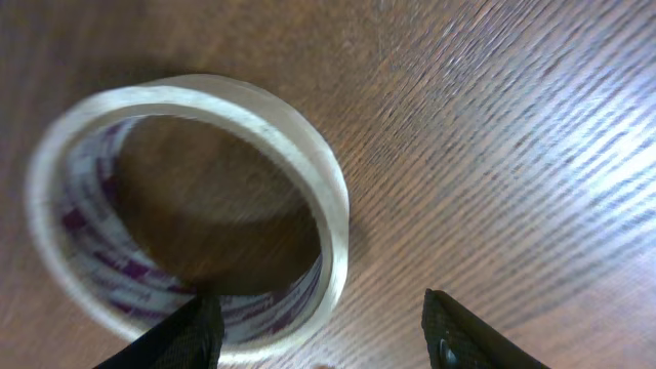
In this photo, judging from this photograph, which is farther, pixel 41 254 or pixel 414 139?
pixel 41 254

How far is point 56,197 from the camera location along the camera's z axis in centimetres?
9.3

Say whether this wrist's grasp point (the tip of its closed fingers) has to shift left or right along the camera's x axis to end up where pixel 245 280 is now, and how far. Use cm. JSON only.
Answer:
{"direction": "left", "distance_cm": 3.1}

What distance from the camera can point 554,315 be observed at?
0.125 metres

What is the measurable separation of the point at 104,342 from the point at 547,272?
7.51 inches

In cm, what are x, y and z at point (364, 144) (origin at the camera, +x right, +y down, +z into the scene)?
(1.2, -1.2, 10.6)

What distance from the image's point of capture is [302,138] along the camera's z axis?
91 mm

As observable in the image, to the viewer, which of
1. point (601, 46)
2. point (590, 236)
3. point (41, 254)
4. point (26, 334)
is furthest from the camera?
point (26, 334)

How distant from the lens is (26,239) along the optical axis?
13.3 cm

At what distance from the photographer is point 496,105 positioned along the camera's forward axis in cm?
9.7

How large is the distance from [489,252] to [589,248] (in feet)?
0.108

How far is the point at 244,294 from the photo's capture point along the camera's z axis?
0.131m

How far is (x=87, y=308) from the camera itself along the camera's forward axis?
104 millimetres

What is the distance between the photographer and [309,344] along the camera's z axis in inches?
5.59

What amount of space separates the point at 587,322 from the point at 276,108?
5.47 inches

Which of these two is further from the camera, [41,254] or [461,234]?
[41,254]

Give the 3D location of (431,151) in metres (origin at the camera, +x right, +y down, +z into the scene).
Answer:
(0.033, -0.010, 0.105)

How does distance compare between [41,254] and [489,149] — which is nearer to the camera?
[489,149]

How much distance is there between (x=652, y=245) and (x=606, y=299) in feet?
0.081

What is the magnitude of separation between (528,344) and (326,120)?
0.120 metres

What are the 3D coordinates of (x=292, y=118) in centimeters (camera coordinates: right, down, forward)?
(-0.9, -1.9, 9.7)

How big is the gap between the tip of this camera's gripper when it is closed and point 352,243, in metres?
0.030

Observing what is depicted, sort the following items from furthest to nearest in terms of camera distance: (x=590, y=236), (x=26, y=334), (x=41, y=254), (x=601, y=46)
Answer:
1. (x=26, y=334)
2. (x=41, y=254)
3. (x=590, y=236)
4. (x=601, y=46)

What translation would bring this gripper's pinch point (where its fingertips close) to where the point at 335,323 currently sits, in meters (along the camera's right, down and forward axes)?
(0.005, 0.023, 0.041)

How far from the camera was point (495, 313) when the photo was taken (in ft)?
0.416

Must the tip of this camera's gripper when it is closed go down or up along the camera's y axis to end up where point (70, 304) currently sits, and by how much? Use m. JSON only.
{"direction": "down", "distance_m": 0.019}

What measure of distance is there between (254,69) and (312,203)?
0.149 feet
